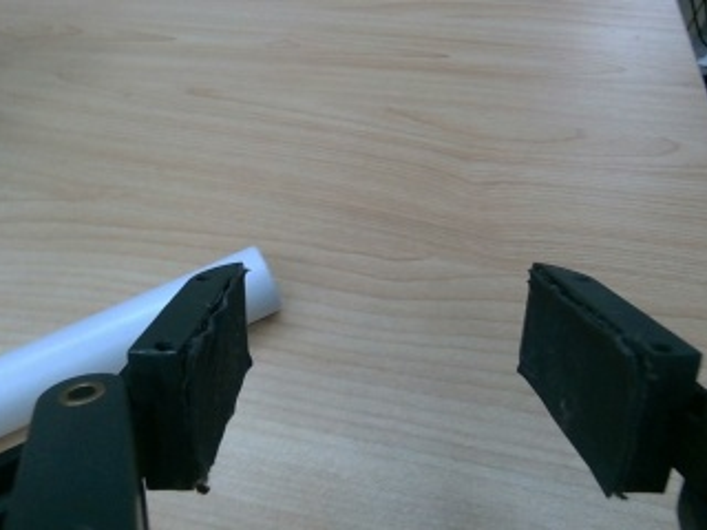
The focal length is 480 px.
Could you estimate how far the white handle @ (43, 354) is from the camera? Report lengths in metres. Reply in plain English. Relative to the camera, the white handle @ (43, 354) sits at a depth of 0.155 metres.
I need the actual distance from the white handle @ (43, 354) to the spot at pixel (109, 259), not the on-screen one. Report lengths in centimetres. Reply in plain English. The real-world distance between the white handle @ (43, 354) and the spot at pixel (109, 259) is approximately 5.6 centimetres.
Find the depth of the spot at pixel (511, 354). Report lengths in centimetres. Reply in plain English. Measured from the camera, the spot at pixel (511, 354) is 16.8 centimetres away.
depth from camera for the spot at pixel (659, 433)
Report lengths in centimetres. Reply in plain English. From the lens, the spot at pixel (659, 433) is about 6.9 centimetres away.
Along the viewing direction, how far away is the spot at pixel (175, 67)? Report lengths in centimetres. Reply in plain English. In this image, the depth of the spot at pixel (175, 67) is roughly 28.9 centimetres.
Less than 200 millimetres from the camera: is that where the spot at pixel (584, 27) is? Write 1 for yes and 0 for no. 0
